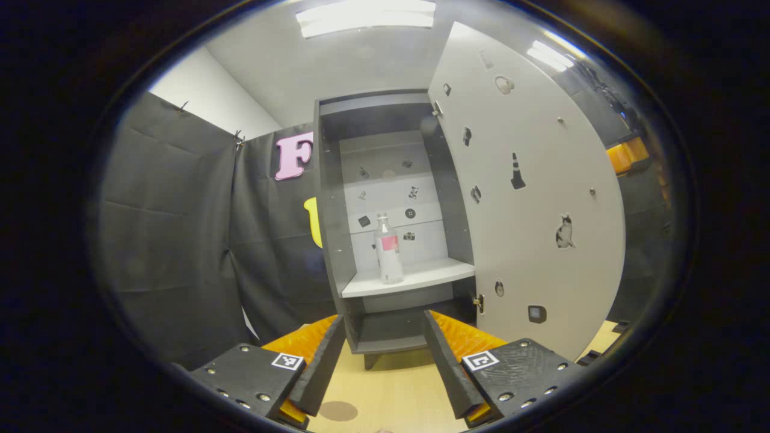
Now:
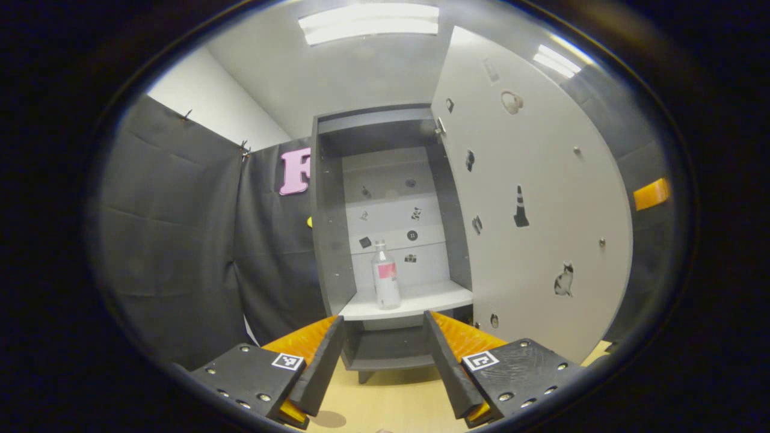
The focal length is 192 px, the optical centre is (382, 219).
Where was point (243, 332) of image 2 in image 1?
[241, 324]
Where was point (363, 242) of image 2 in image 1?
[362, 220]
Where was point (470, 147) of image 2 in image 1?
[466, 125]
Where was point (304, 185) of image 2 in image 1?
[300, 169]
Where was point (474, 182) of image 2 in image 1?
[472, 156]
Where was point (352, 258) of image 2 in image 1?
[352, 238]
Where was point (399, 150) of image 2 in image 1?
[395, 134]
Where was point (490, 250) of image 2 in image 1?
[490, 217]
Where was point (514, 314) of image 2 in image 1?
[518, 276]
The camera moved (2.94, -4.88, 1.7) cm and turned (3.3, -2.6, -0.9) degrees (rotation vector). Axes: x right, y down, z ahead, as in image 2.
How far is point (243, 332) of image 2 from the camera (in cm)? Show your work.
Match in image 1: (241, 324)
Lens distortion: too large to triangulate
Depth ≈ 72.5 cm
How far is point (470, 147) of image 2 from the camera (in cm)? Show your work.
Match in image 1: (466, 125)
Lens distortion: too large to triangulate
Depth ≈ 35.3 cm
